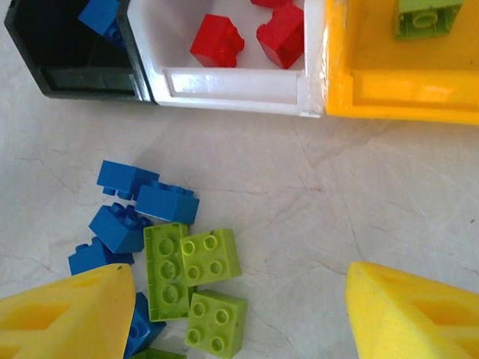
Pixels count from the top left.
The true width of the green brick seen at (209, 253) is 35 millimeters.
The camera is separated from the lime-green lego seen at (217, 313) by 204 millimeters.
